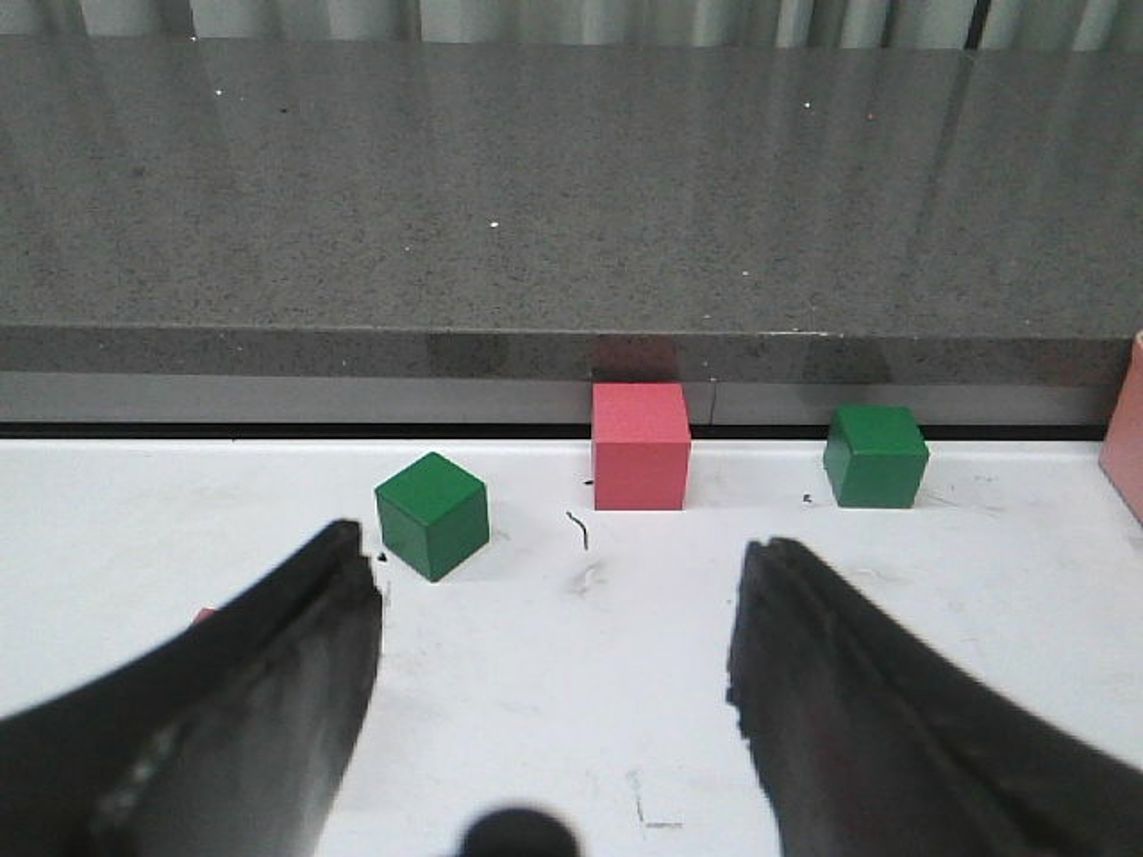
Tell me how wide the pink cube @ (640,429) is.
(A) 0.261 meters
(B) 0.124 meters
(C) 0.059 meters
(D) 0.547 meters

C

